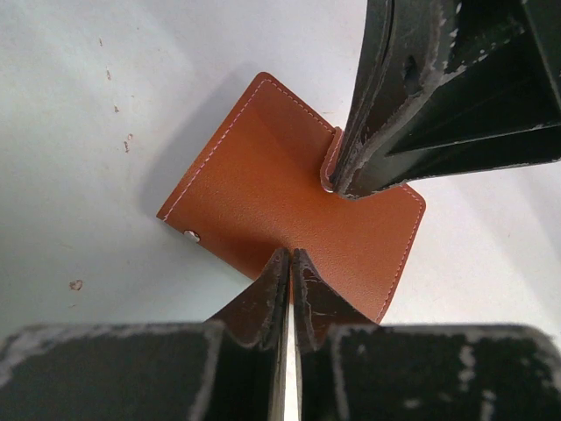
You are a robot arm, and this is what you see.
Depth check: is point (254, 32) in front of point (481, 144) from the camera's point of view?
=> no
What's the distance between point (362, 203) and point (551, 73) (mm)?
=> around 105 mm
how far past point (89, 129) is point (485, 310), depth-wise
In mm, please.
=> around 71 mm
